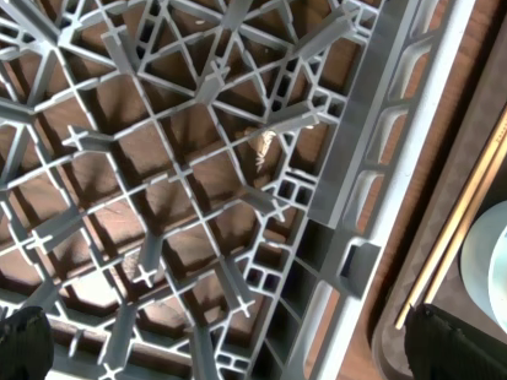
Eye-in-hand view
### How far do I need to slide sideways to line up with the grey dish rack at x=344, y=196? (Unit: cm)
Right: 7.5 centimetres

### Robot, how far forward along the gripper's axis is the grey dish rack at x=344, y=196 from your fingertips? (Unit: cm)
15.3 centimetres

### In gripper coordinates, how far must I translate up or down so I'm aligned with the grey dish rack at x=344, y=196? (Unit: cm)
Down: 4.5 centimetres

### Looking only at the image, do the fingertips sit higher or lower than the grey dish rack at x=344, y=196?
Lower

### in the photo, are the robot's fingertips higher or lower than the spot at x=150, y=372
Higher

